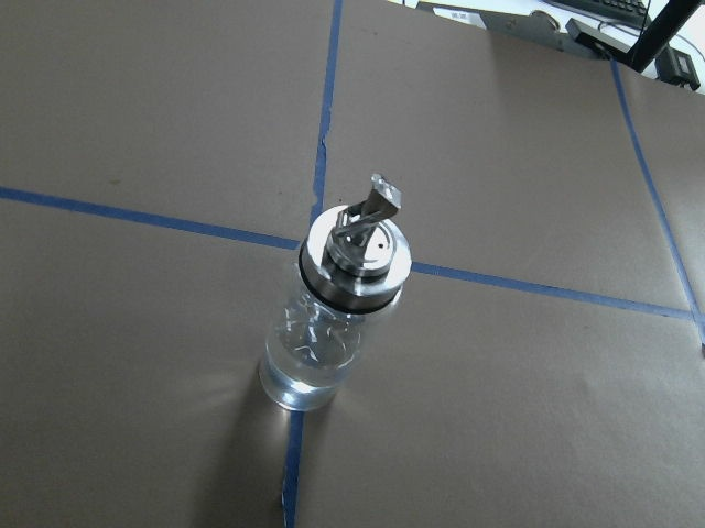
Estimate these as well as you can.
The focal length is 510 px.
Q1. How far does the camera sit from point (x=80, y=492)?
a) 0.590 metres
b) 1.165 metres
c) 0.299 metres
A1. c) 0.299 metres

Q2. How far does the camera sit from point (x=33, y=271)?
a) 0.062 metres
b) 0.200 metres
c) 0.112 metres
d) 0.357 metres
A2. d) 0.357 metres

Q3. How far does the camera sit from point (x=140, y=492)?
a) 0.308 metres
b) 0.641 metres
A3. a) 0.308 metres

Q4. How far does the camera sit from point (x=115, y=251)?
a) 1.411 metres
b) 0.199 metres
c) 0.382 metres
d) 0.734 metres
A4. c) 0.382 metres

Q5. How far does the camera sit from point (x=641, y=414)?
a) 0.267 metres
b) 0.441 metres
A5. b) 0.441 metres

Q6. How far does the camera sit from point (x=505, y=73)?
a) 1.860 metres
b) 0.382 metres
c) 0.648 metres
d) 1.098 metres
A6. c) 0.648 metres

